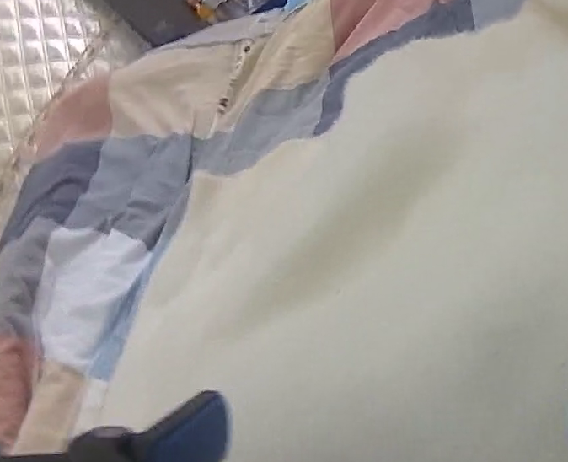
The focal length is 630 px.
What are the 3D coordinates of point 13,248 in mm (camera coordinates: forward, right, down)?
(769, -359, 19)

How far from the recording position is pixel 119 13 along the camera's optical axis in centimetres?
130.7

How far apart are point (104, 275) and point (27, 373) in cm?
14.3

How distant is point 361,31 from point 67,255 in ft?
1.39

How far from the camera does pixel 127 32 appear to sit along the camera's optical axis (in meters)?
1.29

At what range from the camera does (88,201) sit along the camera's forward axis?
2.551 feet

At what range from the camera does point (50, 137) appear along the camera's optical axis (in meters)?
0.95

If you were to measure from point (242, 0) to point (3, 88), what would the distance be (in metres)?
0.64

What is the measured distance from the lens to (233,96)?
0.80 m

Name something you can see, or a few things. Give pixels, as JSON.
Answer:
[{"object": "fleece", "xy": [561, 253]}]

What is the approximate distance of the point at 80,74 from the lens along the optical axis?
3.865 feet

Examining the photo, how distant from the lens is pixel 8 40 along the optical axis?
1.10m

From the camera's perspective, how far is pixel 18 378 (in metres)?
0.64

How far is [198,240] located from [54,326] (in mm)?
289

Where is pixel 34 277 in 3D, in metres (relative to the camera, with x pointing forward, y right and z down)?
(0.708, -0.303, 0.052)
